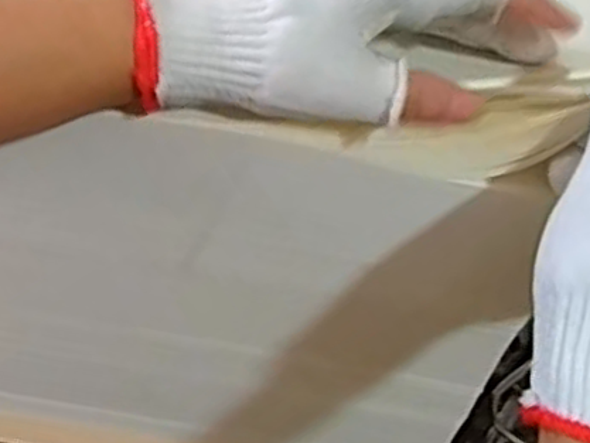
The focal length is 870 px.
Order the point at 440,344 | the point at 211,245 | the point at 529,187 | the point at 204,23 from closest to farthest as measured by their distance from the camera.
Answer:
the point at 204,23
the point at 529,187
the point at 211,245
the point at 440,344

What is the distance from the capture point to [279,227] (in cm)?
41.4

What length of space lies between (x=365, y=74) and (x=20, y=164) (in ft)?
0.590

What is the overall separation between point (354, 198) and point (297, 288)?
0.287 feet

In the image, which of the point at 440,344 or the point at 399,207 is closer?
the point at 399,207

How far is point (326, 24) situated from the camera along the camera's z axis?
0.323 metres

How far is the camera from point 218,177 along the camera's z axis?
1.283ft

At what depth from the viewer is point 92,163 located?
395 millimetres

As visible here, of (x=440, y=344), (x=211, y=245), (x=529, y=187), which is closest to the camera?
(x=529, y=187)

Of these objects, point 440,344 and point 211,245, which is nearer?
point 211,245

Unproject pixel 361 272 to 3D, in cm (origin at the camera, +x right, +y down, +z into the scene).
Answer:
(3.3, 2.5, 43.8)

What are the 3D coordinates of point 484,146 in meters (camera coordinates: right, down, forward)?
(0.076, -0.030, 0.355)

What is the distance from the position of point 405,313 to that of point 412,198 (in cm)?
10.1

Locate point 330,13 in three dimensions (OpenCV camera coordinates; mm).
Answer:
(13, -78, 324)

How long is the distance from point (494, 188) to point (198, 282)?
173 mm

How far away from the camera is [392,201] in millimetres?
388

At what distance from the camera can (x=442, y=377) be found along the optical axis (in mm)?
513

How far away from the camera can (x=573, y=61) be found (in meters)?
0.374

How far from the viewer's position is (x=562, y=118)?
1.126 feet

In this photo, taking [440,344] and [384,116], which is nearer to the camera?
[384,116]

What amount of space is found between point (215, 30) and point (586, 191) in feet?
0.486

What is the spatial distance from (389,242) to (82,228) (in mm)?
158

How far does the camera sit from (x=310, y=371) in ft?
1.748
